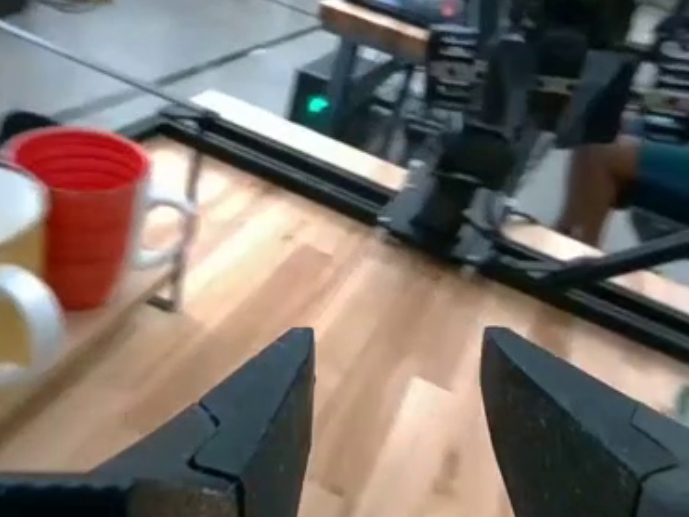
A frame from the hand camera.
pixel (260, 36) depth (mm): 4398
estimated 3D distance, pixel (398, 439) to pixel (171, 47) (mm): 3738
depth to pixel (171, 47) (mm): 3721
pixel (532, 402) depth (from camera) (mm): 83
